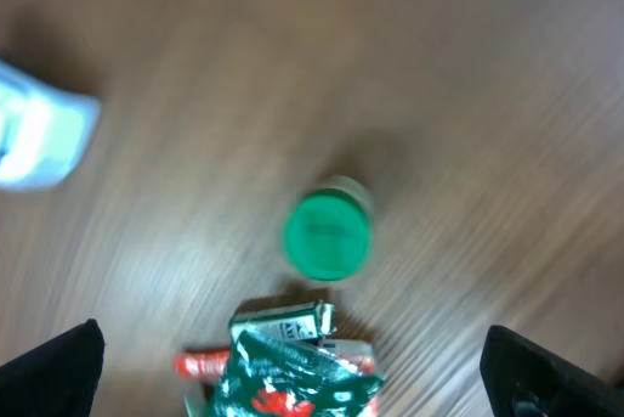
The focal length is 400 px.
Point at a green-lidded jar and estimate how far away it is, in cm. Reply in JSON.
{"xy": [329, 230], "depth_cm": 27.6}
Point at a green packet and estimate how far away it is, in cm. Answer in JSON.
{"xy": [287, 379], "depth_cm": 36.4}
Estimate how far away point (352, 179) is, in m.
0.351
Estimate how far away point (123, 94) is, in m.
0.381
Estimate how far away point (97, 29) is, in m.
0.371
